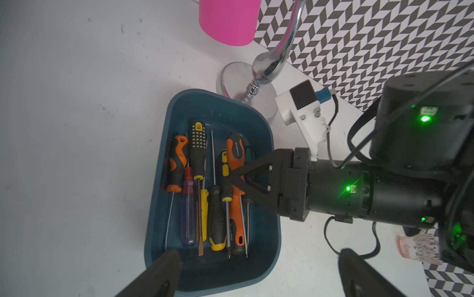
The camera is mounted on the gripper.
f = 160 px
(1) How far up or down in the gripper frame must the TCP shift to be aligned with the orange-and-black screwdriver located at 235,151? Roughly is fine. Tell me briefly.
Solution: Go 0.03 m down.
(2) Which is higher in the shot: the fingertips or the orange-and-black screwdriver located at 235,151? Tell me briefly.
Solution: The orange-and-black screwdriver located at 235,151 is higher in the shot.
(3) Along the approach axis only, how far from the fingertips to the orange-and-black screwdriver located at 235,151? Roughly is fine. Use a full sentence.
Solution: The remaining forward travel before the fingers are even with the orange-and-black screwdriver located at 235,151 is 0.19 m.
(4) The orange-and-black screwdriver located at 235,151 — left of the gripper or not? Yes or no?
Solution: yes
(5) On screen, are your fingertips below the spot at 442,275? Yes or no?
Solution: No.
